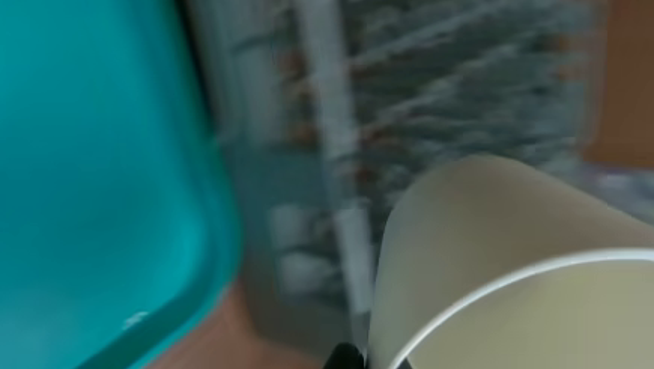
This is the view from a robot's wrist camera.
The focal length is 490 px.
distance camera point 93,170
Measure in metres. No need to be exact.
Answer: 0.24 metres
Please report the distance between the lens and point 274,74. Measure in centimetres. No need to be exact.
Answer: 24 centimetres
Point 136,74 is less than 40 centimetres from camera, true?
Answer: yes
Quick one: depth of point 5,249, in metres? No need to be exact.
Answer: 0.22 metres
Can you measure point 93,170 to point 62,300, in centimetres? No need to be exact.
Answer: 6 centimetres
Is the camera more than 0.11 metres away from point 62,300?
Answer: yes
